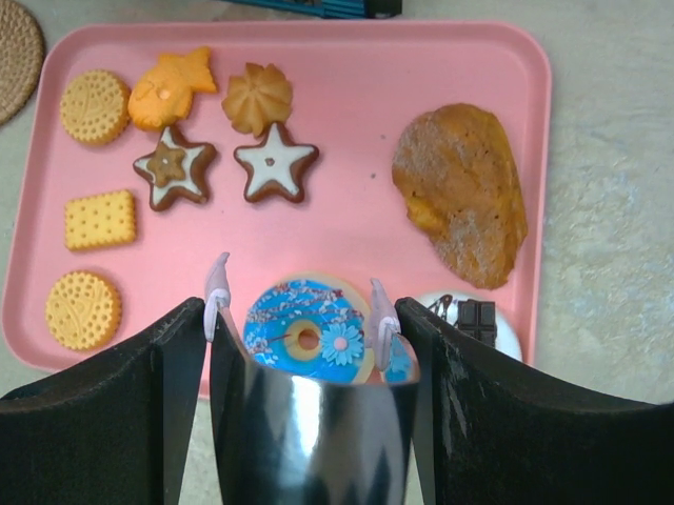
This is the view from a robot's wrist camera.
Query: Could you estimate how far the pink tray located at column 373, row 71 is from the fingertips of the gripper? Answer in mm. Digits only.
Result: 173
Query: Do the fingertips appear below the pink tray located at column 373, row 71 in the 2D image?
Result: yes
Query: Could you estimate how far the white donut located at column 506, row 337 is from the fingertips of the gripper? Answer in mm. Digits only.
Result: 110
